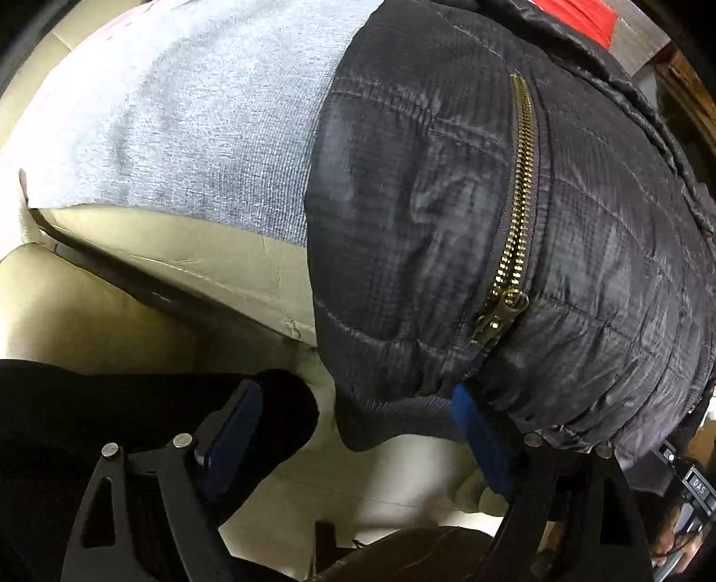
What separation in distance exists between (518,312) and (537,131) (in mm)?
64

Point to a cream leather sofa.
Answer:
(220, 269)

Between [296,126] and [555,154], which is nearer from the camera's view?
[555,154]

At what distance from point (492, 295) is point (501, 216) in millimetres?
24

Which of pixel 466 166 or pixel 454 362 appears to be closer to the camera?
pixel 466 166

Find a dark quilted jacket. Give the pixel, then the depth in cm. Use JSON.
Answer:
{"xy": [514, 224], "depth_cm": 7.3}

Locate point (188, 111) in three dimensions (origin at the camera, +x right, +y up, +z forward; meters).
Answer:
(-0.078, 0.085, 0.091)

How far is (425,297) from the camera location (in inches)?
3.30

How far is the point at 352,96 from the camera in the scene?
0.07 m

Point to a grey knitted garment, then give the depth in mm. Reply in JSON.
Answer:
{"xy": [198, 125], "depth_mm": 93}

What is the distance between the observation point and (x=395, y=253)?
0.08m

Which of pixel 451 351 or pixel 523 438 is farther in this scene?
pixel 451 351

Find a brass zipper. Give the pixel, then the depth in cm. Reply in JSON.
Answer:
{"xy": [521, 197], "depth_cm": 7.2}

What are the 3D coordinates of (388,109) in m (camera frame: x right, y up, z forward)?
(0.009, 0.057, 0.073)

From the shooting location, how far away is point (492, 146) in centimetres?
7.1

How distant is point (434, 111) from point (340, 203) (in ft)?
0.14

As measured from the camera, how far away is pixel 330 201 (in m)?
0.08

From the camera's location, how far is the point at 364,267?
0.276 ft

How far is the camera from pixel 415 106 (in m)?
0.07

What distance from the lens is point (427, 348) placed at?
0.306 ft

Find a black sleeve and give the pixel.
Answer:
(130, 405)

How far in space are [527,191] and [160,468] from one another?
0.13 metres
